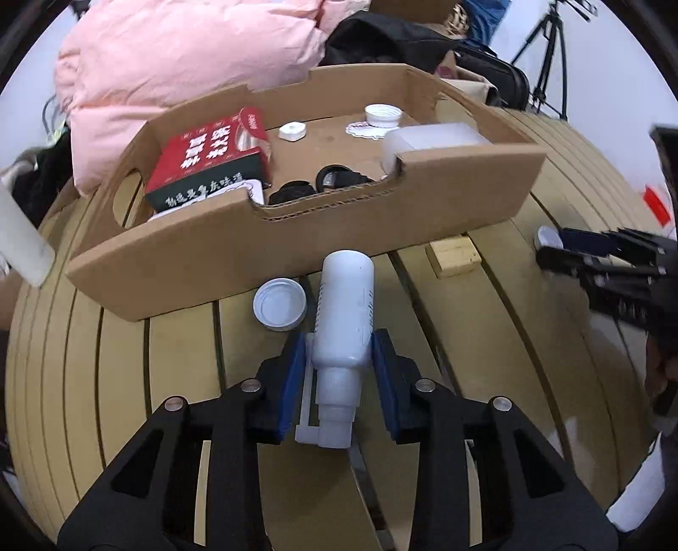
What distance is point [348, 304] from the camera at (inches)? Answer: 4.5 in
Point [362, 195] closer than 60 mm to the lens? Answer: no
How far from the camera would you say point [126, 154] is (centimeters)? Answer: 16.0 cm
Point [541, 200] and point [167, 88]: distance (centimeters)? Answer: 41.4 cm
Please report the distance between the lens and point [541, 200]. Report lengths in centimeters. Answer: 19.4 cm
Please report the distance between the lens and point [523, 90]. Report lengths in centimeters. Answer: 31.1 cm
